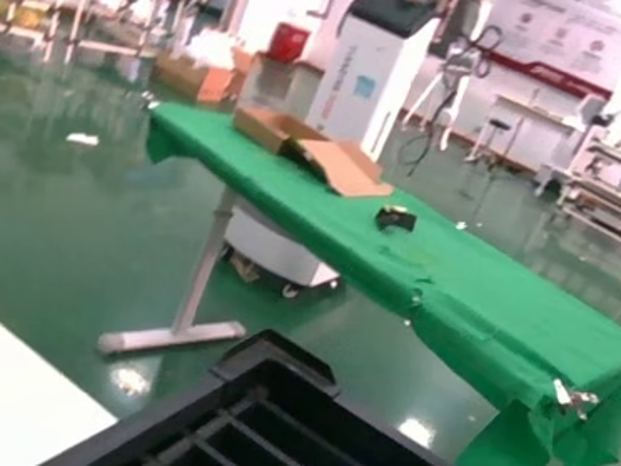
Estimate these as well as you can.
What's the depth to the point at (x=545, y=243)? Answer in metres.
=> Approximately 5.287 m.
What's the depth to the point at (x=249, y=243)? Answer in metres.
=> Approximately 2.572 m.
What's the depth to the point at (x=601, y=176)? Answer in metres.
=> Approximately 6.281 m.
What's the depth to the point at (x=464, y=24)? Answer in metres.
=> Approximately 2.602 m.
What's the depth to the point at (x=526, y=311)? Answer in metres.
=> Approximately 1.293 m.
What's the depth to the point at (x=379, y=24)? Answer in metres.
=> Approximately 2.450 m.
